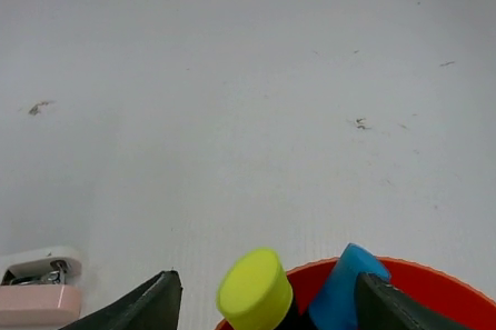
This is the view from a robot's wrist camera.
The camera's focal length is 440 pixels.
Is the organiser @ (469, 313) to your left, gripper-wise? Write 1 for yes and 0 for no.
0
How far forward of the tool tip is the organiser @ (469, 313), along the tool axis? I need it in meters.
0.012 meters
